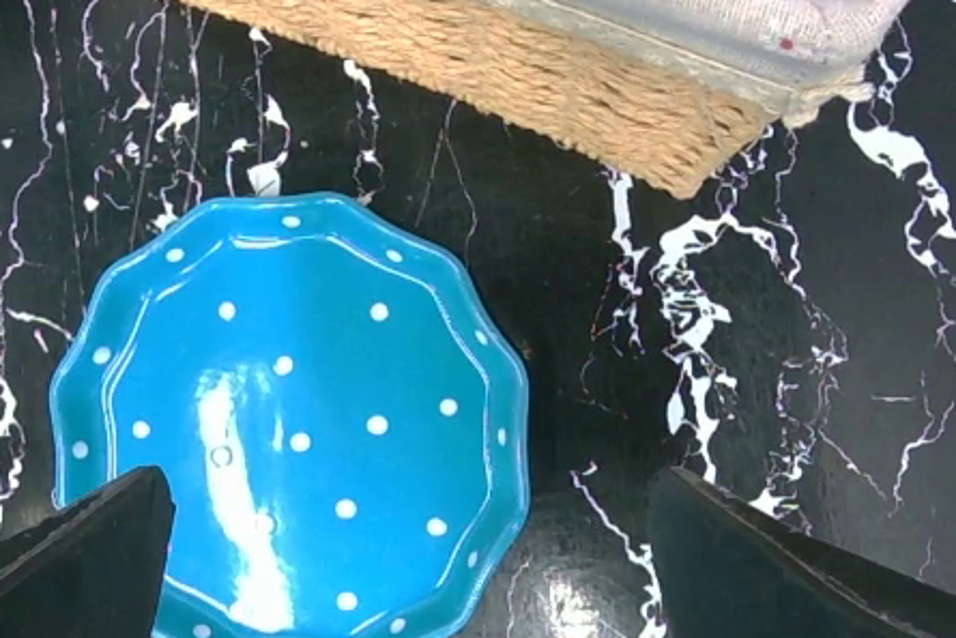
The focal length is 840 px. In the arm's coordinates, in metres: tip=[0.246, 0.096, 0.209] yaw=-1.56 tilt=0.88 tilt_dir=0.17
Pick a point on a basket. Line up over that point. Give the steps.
Basket: at (634, 48)
Going straight down, the gripper lands at: (495, 427)
Gap right in the image ≈ 0.044 m
Gap up in the image ≈ 0.093 m
Image right, in the arm's axes = (cos(yaw), sin(yaw)) = (cos(-1.56), sin(-1.56)) = (0.011, -1.000)
Image up, in the arm's axes = (-sin(yaw), cos(yaw)) = (1.000, 0.011)
Move = gap right × image right + gap up × image up = 0.044 × (0.011, -1.000) + 0.093 × (1.000, 0.011) = (0.093, -0.043) m
Goal = tip + move = (0.246, 0.096) + (0.093, -0.043) = (0.339, 0.053) m
Distance to move = √(0.093² + (-0.043)²) = 0.102 m
Lined up before the move (within 0.02 m)? 0.102 ≥ 0.02, so no
